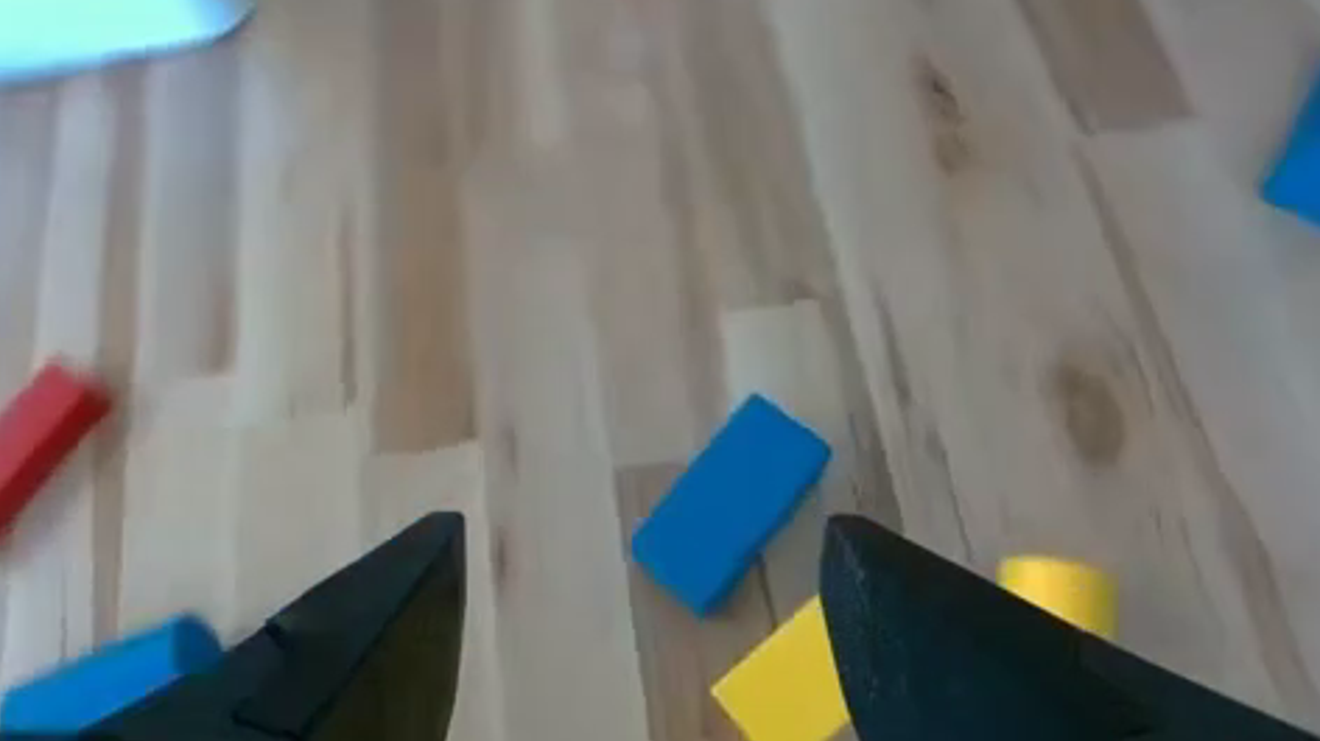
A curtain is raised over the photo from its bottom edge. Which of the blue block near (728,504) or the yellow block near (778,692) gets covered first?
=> the yellow block
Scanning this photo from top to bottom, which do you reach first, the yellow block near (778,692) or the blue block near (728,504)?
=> the blue block
